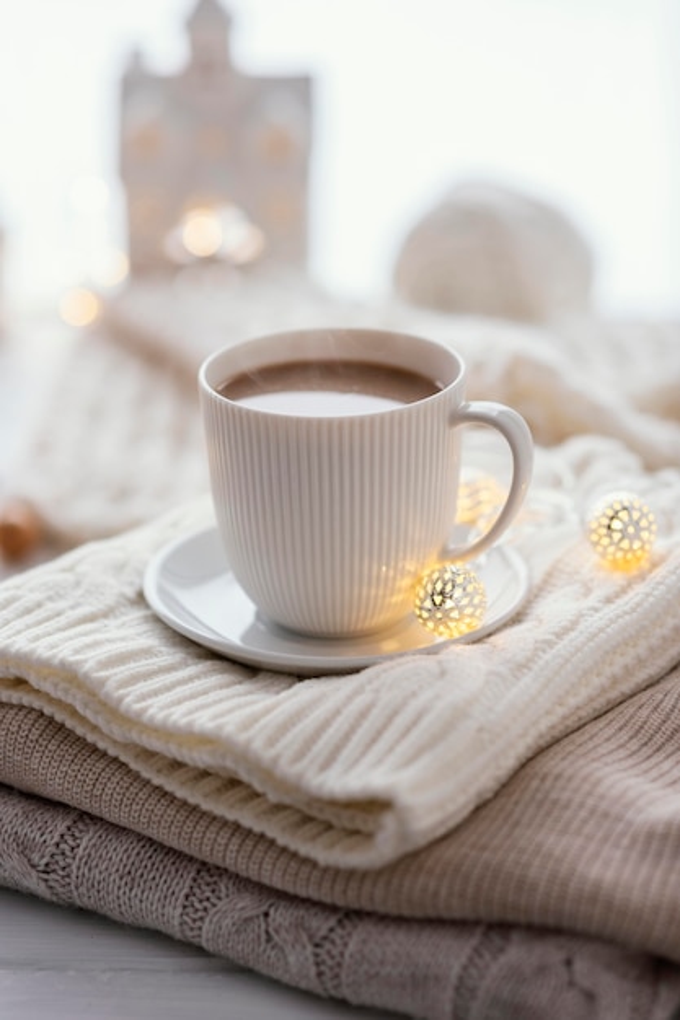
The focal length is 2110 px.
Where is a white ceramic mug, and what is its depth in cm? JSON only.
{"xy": [346, 483], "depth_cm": 74.8}
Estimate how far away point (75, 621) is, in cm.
78.0
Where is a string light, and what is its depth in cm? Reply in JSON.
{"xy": [622, 530], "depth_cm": 81.4}
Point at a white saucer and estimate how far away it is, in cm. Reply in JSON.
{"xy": [268, 646], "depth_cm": 78.1}
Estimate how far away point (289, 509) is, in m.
0.754
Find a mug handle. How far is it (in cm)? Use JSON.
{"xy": [519, 466], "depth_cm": 77.6}
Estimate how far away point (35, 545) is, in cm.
100.7
